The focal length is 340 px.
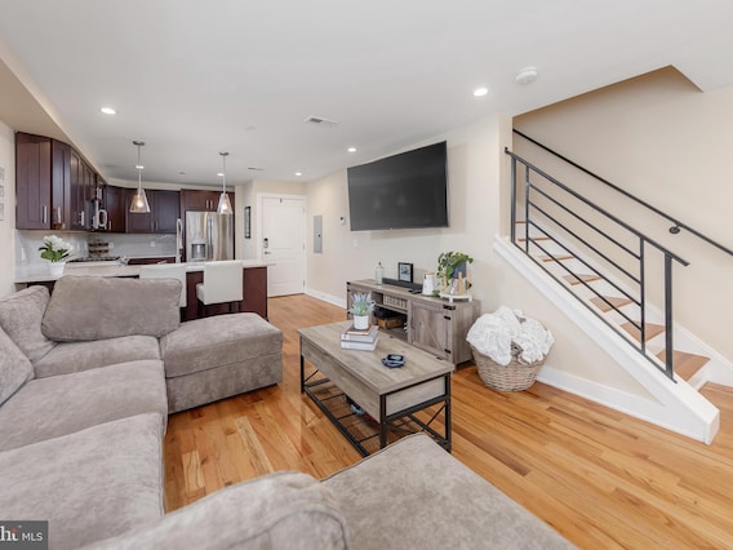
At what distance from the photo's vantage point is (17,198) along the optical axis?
10.6 feet

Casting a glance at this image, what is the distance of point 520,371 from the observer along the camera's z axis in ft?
8.57

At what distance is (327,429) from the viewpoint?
7.21 ft

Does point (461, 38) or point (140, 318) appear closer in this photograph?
point (461, 38)

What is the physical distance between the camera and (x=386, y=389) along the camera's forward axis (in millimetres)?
1704

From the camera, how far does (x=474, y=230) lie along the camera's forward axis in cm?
342

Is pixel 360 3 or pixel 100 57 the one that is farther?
pixel 100 57

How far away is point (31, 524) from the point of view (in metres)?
0.75

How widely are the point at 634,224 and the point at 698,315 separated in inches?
35.1

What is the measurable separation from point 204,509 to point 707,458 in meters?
2.61

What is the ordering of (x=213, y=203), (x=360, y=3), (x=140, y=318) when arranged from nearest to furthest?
(x=360, y=3) < (x=140, y=318) < (x=213, y=203)

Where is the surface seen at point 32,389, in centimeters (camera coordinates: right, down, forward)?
(-171, 59, 177)

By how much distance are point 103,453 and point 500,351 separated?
2386mm

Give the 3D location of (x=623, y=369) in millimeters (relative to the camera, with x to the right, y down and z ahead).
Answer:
(1789, 658, 2329)

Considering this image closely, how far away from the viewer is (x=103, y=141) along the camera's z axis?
398 centimetres

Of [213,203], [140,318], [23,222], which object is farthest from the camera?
[213,203]

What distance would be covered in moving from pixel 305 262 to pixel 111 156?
3501 mm

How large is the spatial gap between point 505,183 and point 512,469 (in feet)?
7.93

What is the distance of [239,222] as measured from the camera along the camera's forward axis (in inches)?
285

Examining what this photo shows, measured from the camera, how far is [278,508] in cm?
45

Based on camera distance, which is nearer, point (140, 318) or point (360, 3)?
point (360, 3)

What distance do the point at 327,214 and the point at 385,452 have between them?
5336 millimetres

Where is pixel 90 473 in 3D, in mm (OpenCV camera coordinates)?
(-864, 621, 1080)
